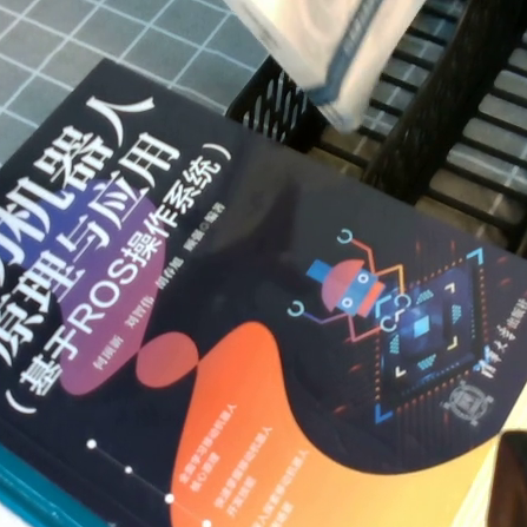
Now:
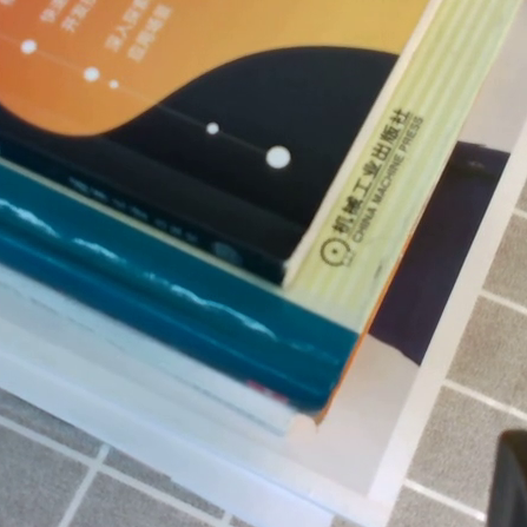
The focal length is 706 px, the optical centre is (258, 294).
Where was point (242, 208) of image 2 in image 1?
out of view
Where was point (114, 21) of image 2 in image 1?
[258, 511]
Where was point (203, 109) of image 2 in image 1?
out of view
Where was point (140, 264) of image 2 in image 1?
out of view
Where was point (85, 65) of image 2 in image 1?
out of view
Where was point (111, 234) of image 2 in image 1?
out of view
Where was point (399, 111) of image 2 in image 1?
out of view
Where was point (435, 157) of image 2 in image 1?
out of view
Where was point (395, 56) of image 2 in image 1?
out of view
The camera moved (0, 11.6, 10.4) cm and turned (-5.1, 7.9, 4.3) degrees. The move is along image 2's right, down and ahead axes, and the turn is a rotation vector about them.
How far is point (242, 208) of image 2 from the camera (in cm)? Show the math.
Same point in image 1: out of view, so can't triangulate
Depth by eye ≈ 14.1 cm
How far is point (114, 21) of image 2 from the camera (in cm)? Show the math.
Same point in image 1: (258, 511)
Lens distortion: small
Without the rotation = (258, 511) rotated by (5.1, -7.9, -4.3) degrees = (175, 448)
Shift in y = 448 - 21 = 427 px
Pixels from centre = 448 - 294 = 154 px
Depth = (focal length · move down - pixels from centre · move ahead) / shift = (706 · 11.6 - 154 · 10.4) / 427 = (8189.6 - 1601.6) / 427 = 6588 / 427 = 15.4 cm
